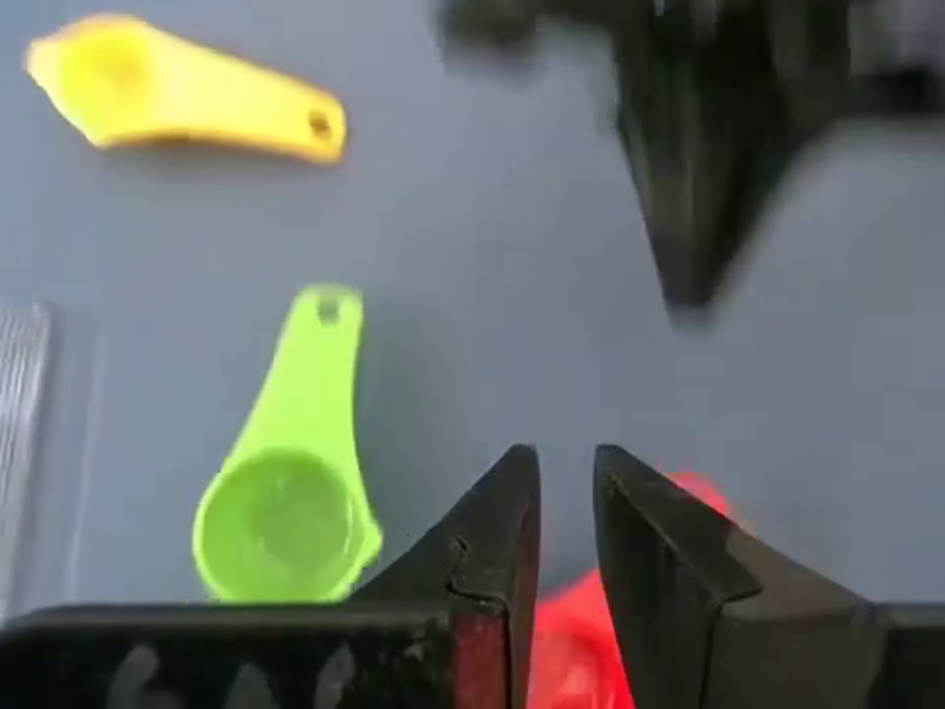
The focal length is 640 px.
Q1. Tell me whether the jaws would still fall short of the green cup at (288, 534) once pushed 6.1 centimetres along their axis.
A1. Yes

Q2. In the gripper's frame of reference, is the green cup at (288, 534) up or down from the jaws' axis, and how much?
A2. Down by 9.5 centimetres

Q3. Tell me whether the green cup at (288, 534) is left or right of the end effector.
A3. left

